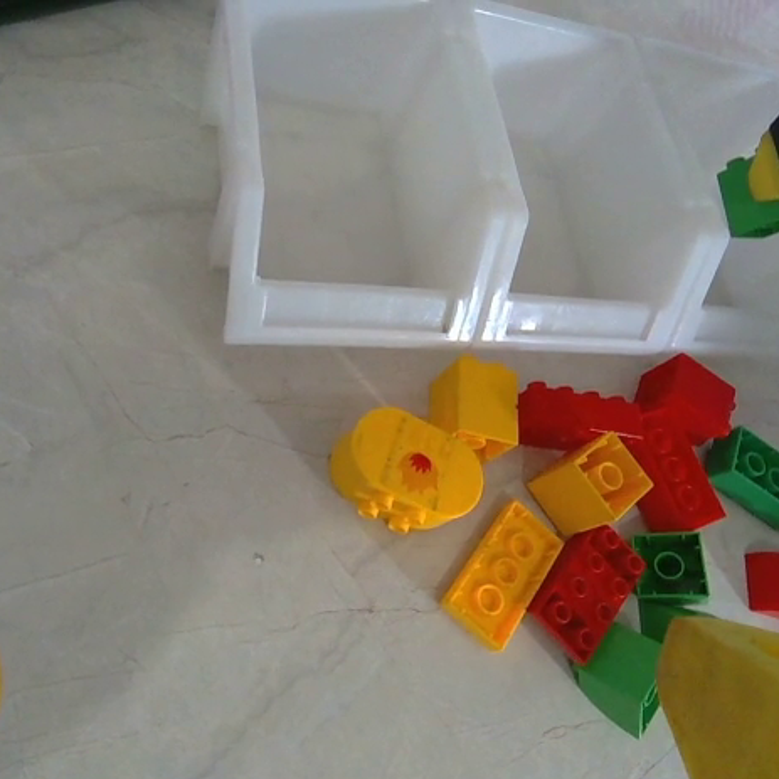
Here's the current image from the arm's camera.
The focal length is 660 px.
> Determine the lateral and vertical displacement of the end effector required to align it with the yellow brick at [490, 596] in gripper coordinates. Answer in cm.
right 7.6 cm; down 13.5 cm
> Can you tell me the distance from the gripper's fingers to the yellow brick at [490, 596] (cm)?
22.4 cm
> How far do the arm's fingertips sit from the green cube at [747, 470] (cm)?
35.4 cm
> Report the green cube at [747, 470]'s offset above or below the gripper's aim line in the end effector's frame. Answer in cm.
down 11.7 cm
